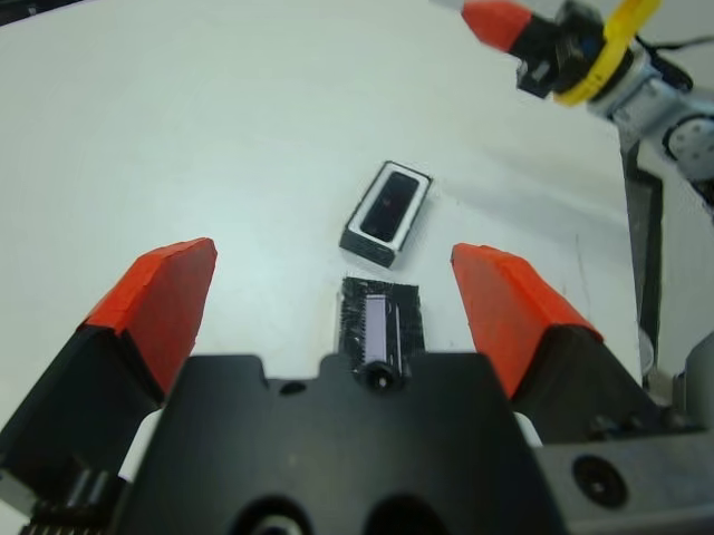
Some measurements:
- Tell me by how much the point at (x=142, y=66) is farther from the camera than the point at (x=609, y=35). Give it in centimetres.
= 16.6
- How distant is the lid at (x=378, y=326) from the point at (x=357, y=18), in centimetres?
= 61.1
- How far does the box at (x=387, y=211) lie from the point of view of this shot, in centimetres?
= 28.9
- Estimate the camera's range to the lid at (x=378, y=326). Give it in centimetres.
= 22.0
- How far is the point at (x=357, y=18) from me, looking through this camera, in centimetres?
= 58.5
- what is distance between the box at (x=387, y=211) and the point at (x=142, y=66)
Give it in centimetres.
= 36.4
